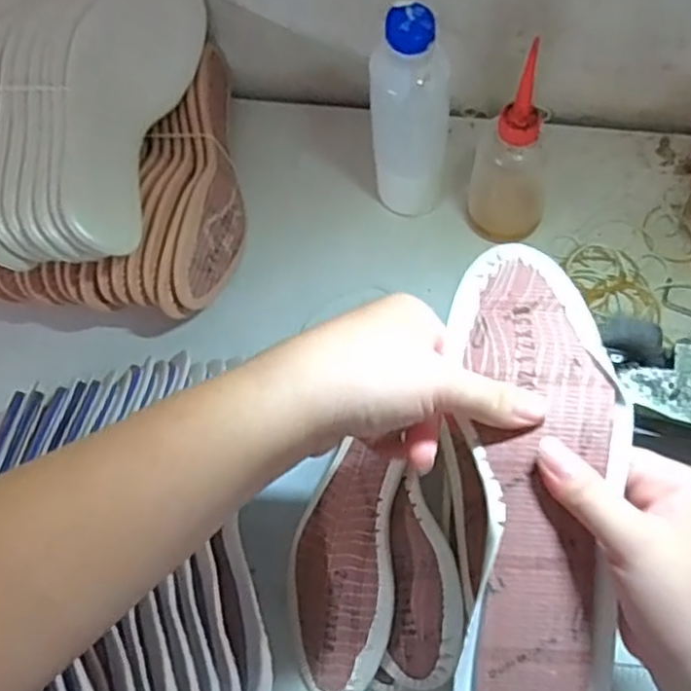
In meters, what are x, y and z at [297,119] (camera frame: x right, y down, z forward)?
(-0.038, -0.200, 0.651)

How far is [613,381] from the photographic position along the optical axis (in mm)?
316

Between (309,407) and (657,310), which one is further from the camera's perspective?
(657,310)

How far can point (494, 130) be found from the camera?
504mm

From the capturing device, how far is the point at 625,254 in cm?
54.9

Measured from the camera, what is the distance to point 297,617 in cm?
45.7

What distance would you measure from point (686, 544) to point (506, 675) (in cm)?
10.7

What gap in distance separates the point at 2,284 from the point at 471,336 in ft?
1.216

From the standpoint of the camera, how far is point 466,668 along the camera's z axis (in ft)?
1.007

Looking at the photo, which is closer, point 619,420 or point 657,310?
point 619,420

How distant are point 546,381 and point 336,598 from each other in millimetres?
215

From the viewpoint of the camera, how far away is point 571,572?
30.2cm

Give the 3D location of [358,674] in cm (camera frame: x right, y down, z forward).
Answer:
(0.9, 21.3, 42.6)

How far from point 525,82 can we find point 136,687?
1.493 ft

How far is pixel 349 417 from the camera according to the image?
0.901 ft

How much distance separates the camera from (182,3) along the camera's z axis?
54.7 cm

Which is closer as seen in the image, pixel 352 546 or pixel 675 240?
pixel 352 546

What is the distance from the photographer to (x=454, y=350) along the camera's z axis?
33.7 cm

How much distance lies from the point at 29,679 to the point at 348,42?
513 millimetres

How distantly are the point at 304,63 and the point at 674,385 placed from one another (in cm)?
43.9

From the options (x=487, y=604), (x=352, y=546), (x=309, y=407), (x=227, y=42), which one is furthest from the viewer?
(x=227, y=42)

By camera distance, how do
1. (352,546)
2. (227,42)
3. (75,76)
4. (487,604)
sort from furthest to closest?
(227,42) > (75,76) > (352,546) > (487,604)

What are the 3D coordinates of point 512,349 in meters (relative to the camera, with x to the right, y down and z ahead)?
(0.083, 0.003, 0.330)
